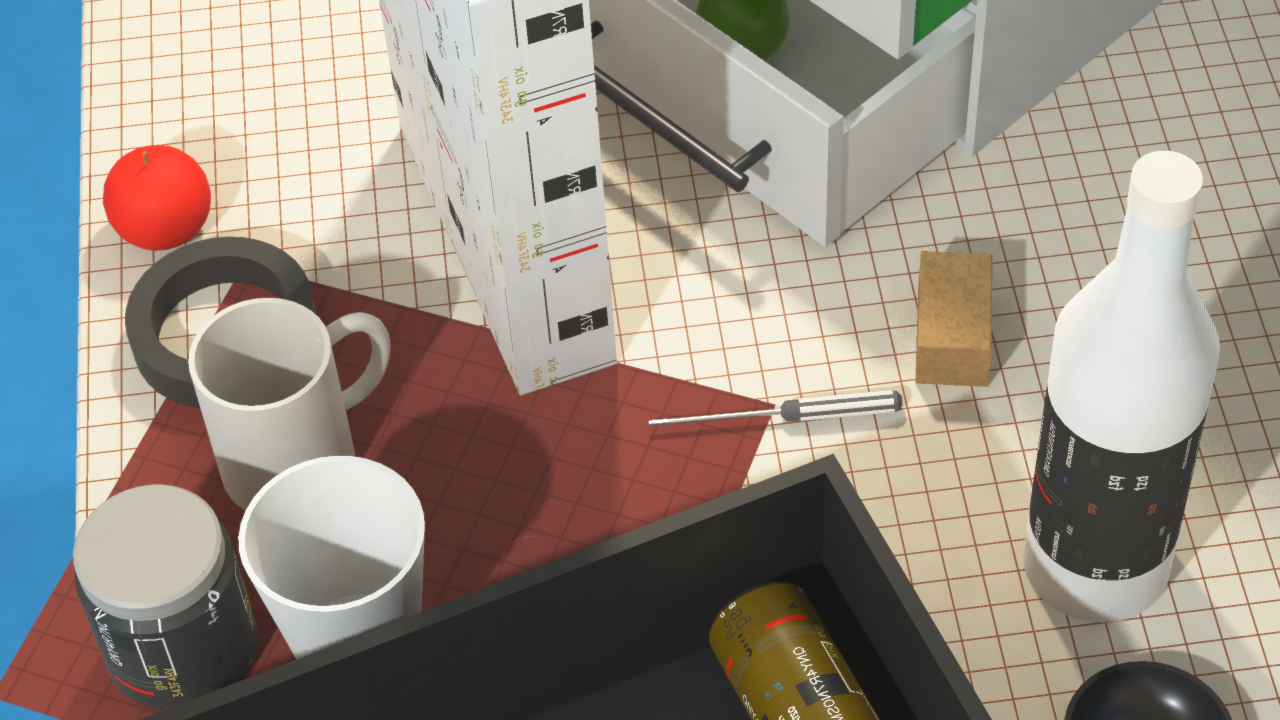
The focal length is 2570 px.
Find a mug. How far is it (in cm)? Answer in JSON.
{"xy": [272, 370], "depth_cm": 138.7}
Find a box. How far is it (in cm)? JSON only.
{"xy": [954, 319], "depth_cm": 139.7}
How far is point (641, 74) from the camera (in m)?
1.506
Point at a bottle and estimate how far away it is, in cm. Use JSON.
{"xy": [1124, 411], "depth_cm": 117.4}
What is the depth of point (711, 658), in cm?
131.0
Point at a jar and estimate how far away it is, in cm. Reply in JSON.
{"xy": [164, 596], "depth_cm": 123.1}
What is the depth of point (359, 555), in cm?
131.9
